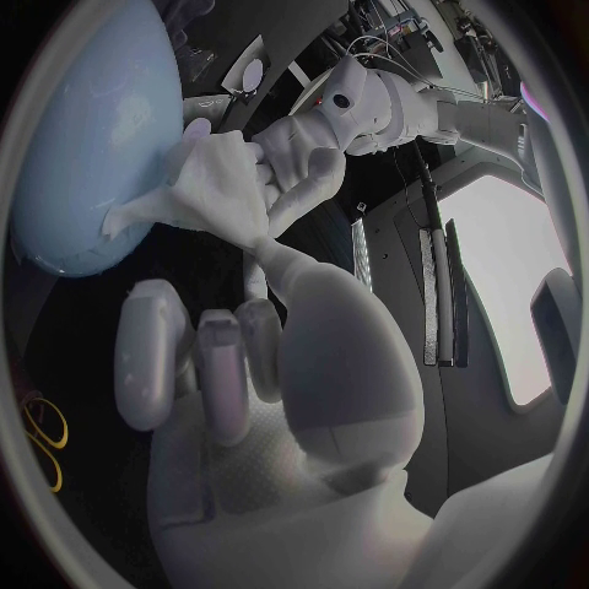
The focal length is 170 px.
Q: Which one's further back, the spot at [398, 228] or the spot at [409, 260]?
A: My answer is the spot at [398, 228].
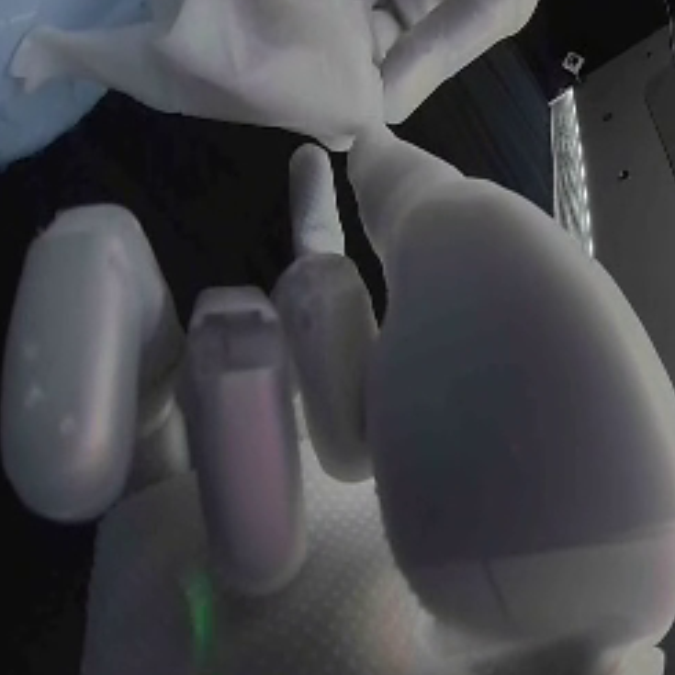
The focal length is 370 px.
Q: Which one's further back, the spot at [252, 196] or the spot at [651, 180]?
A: My answer is the spot at [651, 180].
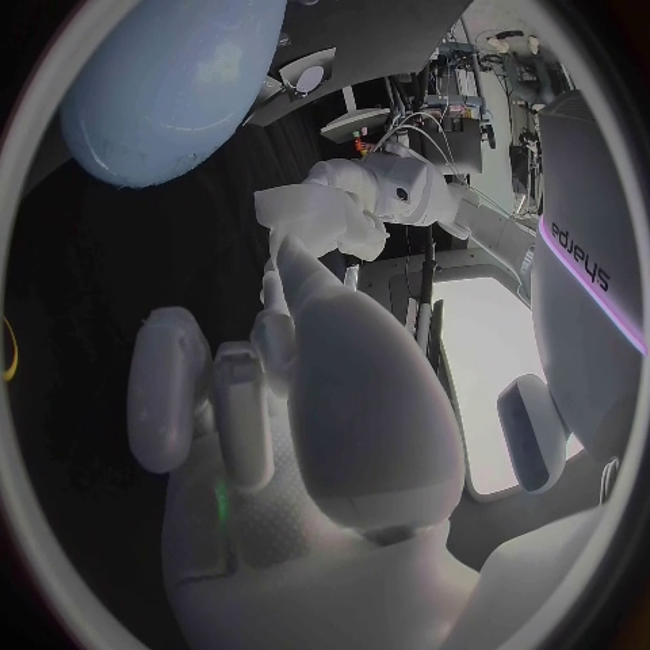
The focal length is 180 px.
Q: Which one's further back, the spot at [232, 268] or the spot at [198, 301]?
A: My answer is the spot at [232, 268].
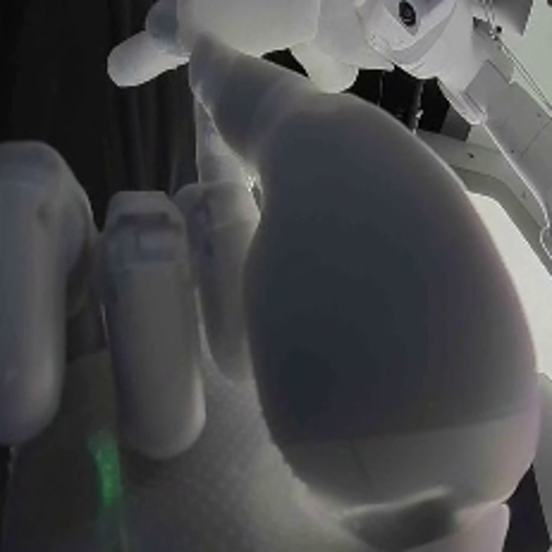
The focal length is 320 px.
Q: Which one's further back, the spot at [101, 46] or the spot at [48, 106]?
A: My answer is the spot at [101, 46].
